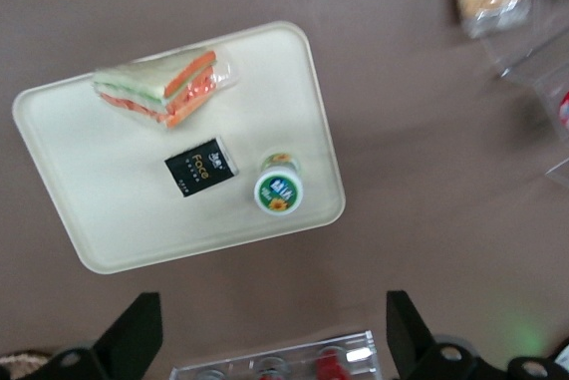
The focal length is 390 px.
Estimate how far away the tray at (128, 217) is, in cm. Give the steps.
Real size ≈ 37.6 cm
Opposite edges: (49, 191), (325, 116)
Apparent size = √((325 − 49)² + (191 − 116)²) = 286 px
Distance from the camera = focal length × real size / apparent size = 390 × 37.6 / 286 = 51.3 cm
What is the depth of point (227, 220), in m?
0.518
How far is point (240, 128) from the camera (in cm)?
48.3
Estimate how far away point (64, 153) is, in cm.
49.0
